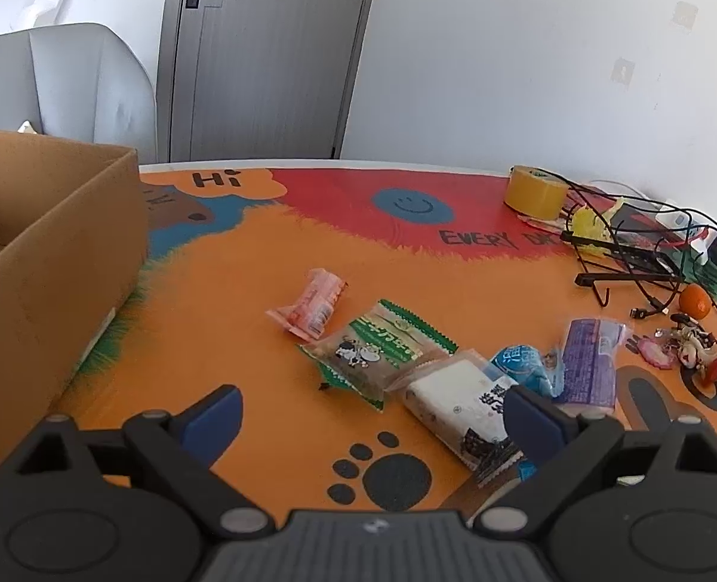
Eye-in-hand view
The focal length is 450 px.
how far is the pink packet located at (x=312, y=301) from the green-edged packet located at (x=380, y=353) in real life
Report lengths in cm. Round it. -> 6 cm
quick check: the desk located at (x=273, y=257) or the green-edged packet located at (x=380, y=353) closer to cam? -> The green-edged packet
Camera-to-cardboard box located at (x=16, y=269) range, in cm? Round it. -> 14 cm
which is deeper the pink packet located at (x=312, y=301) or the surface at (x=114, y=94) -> The surface at (x=114, y=94)
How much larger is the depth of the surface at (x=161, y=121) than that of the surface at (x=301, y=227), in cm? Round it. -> 123 cm
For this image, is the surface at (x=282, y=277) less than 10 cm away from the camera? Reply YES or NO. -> NO
